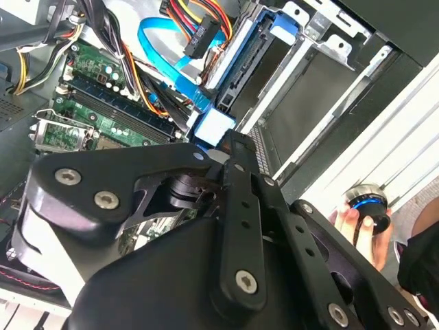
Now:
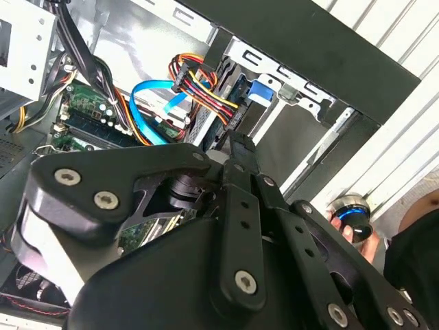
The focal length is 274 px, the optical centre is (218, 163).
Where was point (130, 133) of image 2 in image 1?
[137, 99]
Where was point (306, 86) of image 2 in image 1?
[339, 15]
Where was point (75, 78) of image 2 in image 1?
[81, 37]
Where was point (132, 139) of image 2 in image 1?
[138, 105]
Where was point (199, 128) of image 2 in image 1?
[213, 76]
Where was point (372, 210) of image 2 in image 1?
[389, 202]
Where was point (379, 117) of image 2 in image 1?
[422, 56]
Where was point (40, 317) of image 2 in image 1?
[30, 292]
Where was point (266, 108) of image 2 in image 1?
[289, 48]
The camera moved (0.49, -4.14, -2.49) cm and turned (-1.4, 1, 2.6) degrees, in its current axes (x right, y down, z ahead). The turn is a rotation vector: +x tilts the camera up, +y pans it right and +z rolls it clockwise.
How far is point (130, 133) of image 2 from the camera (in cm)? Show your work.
Match in image 1: (137, 99)
Lens distortion: small
Without the rotation = (137, 99) rotated by (1.4, -1, -2.6) degrees = (128, 95)
Disparity in y = 95 - 133 = -38 px
Pixels from centre = 95 - 163 = -68 px
Depth = (focal length * move down - pixels from centre * move ahead) / disparity = (274 * (-4.14) - (-68) * (-2.49)) / (-38) = (-1134.36 - 169.32) / (-38) = -1303.68 / (-38) = 34.3 cm
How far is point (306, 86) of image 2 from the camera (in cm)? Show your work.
Match in image 1: (339, 15)
Lens distortion: small
Without the rotation = (339, 15) rotated by (1.4, -1, -2.6) degrees = (328, 2)
Disparity in y = 2 - 86 = -84 px
Pixels from centre = 2 - 163 = -161 px
Depth = (focal length * move down - pixels from centre * move ahead) / disparity = (274 * (-4.14) - (-161) * (-2.49)) / (-84) = (-1134.36 - 400.89) / (-84) = -1535.25 / (-84) = 18.3 cm
